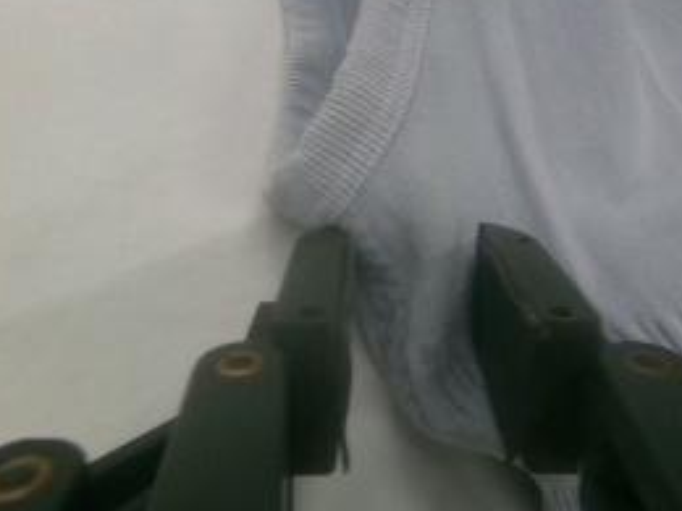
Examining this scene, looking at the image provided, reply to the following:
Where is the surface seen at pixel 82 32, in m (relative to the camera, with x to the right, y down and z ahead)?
(-0.054, -0.047, 0.119)

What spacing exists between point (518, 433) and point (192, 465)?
43mm

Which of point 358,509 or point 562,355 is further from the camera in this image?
point 358,509

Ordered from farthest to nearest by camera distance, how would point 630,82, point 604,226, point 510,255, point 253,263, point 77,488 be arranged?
point 630,82
point 604,226
point 253,263
point 510,255
point 77,488

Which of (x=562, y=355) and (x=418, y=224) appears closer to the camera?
(x=562, y=355)

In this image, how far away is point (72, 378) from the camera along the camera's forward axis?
9.8 centimetres

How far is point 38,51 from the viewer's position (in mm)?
115

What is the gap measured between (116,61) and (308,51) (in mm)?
40

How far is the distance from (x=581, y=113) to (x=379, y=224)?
7.7cm

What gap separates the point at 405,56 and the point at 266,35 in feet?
0.13

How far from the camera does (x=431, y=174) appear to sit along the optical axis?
105 mm

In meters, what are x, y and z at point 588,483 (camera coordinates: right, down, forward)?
(0.031, 0.028, 0.070)

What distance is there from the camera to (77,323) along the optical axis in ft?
0.33

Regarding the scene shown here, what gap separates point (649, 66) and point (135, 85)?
14.2cm

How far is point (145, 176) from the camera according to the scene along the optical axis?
112 mm

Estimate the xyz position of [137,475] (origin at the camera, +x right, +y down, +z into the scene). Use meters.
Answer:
(-0.022, 0.024, 0.063)

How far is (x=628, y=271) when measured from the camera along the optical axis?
12.8 cm

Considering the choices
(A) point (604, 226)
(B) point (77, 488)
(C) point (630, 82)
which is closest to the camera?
(B) point (77, 488)

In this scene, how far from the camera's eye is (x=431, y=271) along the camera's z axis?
97mm

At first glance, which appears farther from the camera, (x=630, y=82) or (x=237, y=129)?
(x=630, y=82)

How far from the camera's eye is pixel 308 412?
71mm

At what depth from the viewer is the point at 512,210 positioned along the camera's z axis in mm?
121

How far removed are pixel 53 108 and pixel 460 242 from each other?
3.27 inches
